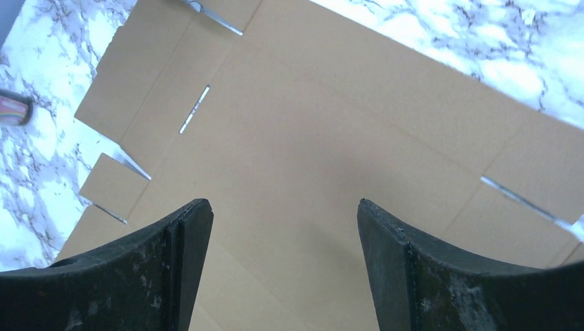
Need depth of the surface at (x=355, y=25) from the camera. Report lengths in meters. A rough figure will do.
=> 0.26 m.
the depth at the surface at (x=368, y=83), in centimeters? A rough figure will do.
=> 26 cm.
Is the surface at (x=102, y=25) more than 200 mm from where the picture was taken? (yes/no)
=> Yes.
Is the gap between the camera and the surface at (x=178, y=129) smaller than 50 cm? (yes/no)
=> Yes.
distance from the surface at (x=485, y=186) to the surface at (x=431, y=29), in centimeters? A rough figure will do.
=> 13 cm.
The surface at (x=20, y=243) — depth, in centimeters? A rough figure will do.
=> 39 cm.
